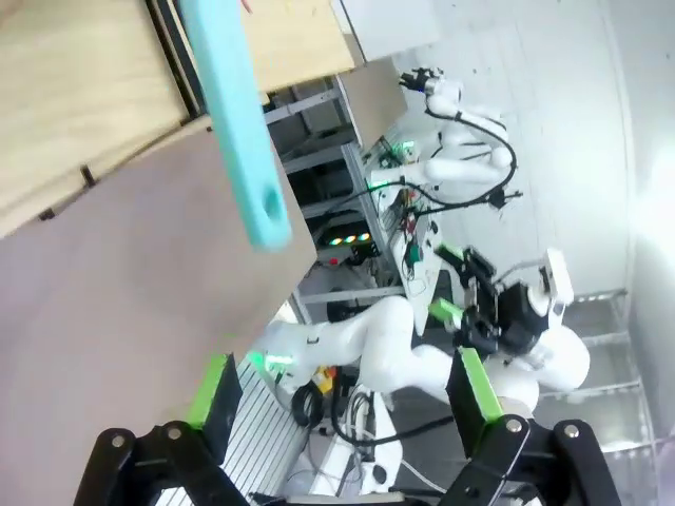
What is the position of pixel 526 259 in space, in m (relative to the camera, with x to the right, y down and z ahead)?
(1.913, 0.011, 3.583)

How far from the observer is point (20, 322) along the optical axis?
0.367 meters

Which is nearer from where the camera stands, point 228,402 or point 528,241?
point 228,402

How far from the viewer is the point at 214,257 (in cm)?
71.9

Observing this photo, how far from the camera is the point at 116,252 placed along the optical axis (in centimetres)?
52.3

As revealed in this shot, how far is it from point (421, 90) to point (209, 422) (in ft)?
6.506

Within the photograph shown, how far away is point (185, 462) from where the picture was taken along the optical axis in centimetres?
9.2

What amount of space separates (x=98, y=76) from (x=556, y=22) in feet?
11.017

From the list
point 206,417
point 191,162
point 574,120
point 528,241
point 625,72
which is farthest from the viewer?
point 528,241

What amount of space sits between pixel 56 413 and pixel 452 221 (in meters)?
3.678

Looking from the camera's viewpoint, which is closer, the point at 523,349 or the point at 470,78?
the point at 523,349

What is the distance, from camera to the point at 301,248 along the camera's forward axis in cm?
99.7

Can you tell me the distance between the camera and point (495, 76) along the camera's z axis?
2.791 meters

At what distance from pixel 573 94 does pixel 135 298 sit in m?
3.377

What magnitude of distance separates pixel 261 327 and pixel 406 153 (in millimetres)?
1908

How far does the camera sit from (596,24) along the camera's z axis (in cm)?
213.9

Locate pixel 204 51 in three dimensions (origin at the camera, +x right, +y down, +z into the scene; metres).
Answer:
(-0.044, -0.069, 0.108)

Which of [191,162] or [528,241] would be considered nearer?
[191,162]

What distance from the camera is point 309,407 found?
3.818 ft

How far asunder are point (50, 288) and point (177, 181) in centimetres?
31.1

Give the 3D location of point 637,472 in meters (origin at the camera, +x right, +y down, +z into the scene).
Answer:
(2.158, 1.547, 1.821)

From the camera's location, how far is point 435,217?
2995 millimetres

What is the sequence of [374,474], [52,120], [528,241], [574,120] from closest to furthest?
[52,120] < [374,474] < [574,120] < [528,241]
